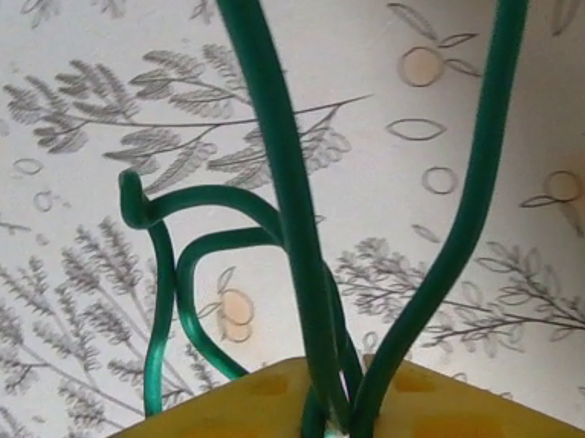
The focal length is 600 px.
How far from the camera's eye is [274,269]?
141 millimetres

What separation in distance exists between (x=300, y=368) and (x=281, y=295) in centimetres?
5.5

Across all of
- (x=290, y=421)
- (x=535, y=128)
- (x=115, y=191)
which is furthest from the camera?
(x=115, y=191)

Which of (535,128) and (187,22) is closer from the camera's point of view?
(535,128)

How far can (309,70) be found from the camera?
0.410ft

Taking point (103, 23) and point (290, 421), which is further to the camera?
point (103, 23)

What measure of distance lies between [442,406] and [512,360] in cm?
5.0

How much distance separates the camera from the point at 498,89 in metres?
0.105

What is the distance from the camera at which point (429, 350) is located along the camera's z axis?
12.6 centimetres

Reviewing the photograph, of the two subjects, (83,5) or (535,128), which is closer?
(535,128)

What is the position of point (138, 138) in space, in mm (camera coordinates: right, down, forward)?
(-39, -21, 153)

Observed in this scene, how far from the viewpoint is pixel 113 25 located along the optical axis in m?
0.149

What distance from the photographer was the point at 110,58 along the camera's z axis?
0.498 feet

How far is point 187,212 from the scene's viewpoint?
0.148m

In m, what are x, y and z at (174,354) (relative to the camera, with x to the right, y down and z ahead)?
(-0.031, 0.035, 0.163)

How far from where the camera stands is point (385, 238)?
12.5 cm

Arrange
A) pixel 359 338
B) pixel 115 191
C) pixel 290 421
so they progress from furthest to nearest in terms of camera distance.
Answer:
pixel 115 191, pixel 359 338, pixel 290 421

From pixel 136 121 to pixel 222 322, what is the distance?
55mm

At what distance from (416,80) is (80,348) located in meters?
0.127

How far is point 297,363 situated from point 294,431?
1.9cm

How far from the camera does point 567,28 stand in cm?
9.8

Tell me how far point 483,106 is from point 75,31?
108mm

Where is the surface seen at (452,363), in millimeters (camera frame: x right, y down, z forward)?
(33, 30, 124)
